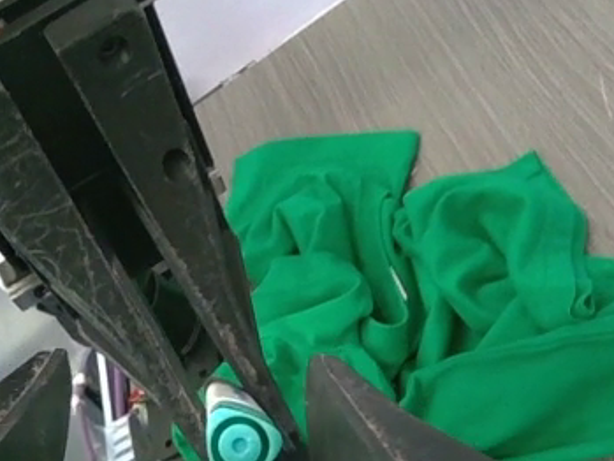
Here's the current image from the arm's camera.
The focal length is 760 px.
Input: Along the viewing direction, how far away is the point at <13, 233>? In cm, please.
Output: 17.9 cm
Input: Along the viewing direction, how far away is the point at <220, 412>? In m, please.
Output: 0.119 m
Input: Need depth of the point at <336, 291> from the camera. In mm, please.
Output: 488 mm
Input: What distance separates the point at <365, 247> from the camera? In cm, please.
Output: 52.6 cm
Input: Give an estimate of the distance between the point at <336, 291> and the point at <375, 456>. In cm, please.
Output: 39.7 cm
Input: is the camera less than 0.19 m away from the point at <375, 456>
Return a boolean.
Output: True
